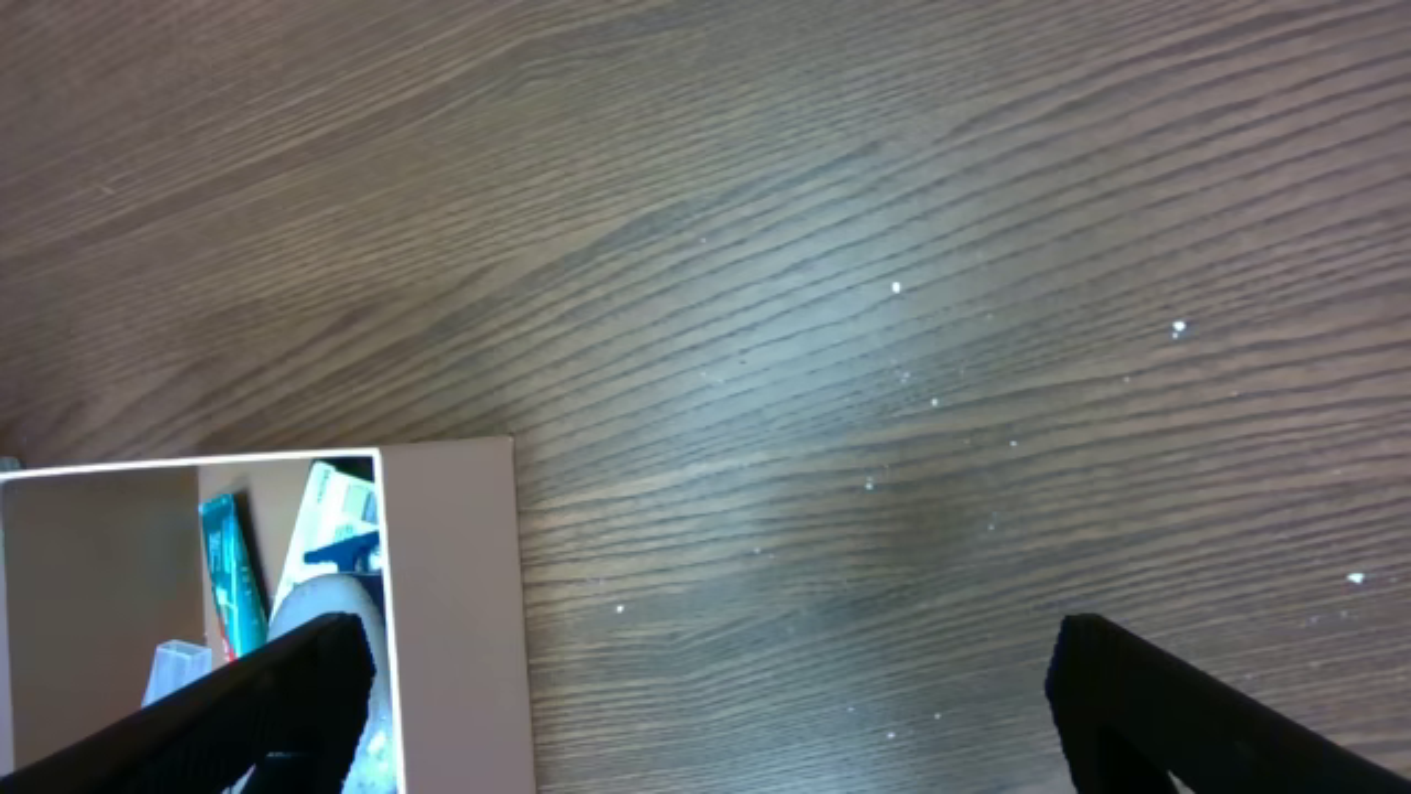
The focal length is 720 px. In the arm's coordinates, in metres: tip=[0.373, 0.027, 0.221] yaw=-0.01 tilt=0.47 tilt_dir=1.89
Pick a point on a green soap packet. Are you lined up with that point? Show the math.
Green soap packet: pixel (228, 559)
Spot straight below the gripper: (786, 481)
Offset right in the picture ≈ -0.279 m
Offset up in the picture ≈ -0.045 m
Picture right, in the arm's axes = (cos(yaw), sin(yaw)) = (cos(-0.01), sin(-0.01)) = (1.000, -0.010)
Picture up, in the arm's axes = (-sin(yaw), cos(yaw)) = (0.010, 1.000)
Move = offset right * picture right + offset up * picture up = -0.279 * (1.000, -0.010) + (-0.045) * (0.010, 1.000) = (-0.279, -0.042) m
Goal = tip + move = (0.373, 0.027) + (-0.279, -0.042) = (0.094, -0.015) m
Length of the move = sqrt((-0.279)^2 + (-0.042)^2) = 0.282 m
Lined up (within 0.02 m)? 0.282 >= 0.02, so no
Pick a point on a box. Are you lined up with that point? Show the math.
Box: pixel (104, 594)
Spot straight below the gripper: (786, 481)
Offset right in the picture ≈ -0.335 m
Offset up in the picture ≈ -0.061 m
Picture right, in the arm's axes = (cos(yaw), sin(yaw)) = (cos(-0.01), sin(-0.01)) = (1.000, -0.010)
Picture up, in the arm's axes = (-sin(yaw), cos(yaw)) = (0.010, 1.000)
Move = offset right * picture right + offset up * picture up = -0.335 * (1.000, -0.010) + (-0.061) * (0.010, 1.000) = (-0.336, -0.058) m
Goal = tip + move = (0.373, 0.027) + (-0.336, -0.058) = (0.037, -0.031) m
Length of the move = sqrt((-0.336)^2 + (-0.058)^2) = 0.341 m
Lined up (within 0.02 m)? 0.341 >= 0.02, so no
